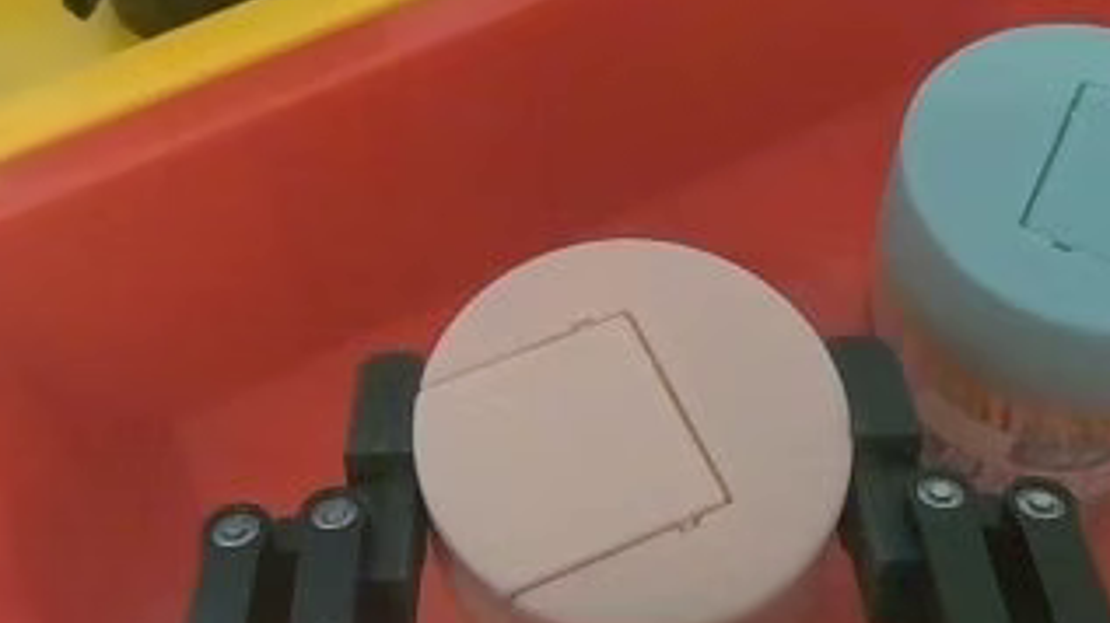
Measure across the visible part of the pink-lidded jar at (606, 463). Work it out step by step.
True span ≈ 4.8 cm
Edges: (423, 474), (849, 449)
Apparent span = √((849 - 423)² + (474 - 449)²) = 427 px
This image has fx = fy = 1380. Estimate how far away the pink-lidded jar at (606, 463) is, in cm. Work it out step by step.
Depth = focal length · true span / apparent span = 1380 · 4.8 / 427 = 15.5 cm
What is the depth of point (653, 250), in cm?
16.7
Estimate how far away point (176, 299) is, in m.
0.215
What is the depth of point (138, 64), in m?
0.202
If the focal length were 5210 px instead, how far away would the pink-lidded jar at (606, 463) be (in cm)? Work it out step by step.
Depth = focal length · true span / apparent span = 5210 · 4.8 / 427 = 58.6 cm
